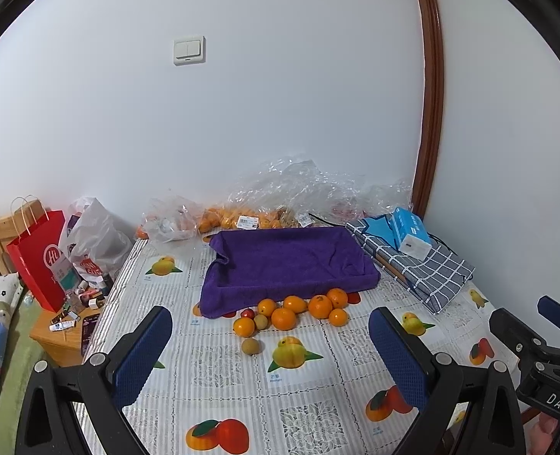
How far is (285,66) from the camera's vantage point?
0.56 m

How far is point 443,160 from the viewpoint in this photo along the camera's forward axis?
26.39 inches

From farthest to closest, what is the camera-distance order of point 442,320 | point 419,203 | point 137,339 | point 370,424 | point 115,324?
point 419,203, point 442,320, point 115,324, point 370,424, point 137,339

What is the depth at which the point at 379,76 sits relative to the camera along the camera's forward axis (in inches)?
23.56

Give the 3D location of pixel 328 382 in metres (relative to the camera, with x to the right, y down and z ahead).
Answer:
(0.072, 0.221, 0.283)

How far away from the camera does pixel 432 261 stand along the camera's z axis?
52.8 cm

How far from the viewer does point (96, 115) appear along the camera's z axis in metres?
0.49

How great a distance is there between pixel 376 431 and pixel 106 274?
0.74 meters

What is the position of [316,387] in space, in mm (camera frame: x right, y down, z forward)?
(54, 224, 276)

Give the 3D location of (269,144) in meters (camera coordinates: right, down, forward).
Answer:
(-0.028, -0.242, 0.659)

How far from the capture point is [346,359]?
0.32m

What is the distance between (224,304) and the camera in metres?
0.40

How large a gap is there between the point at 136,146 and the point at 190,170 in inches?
7.44

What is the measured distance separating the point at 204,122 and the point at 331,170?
1.353 feet

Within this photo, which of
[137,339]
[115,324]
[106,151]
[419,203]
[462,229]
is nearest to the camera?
[137,339]

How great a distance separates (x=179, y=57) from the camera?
480 millimetres

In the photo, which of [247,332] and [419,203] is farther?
[419,203]

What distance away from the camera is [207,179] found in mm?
670

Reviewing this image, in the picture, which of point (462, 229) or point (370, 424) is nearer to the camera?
point (370, 424)

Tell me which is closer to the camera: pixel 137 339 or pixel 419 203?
pixel 137 339

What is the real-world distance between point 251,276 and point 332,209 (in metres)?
0.34

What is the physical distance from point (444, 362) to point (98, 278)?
0.79m

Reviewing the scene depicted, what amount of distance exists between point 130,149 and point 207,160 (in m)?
0.24
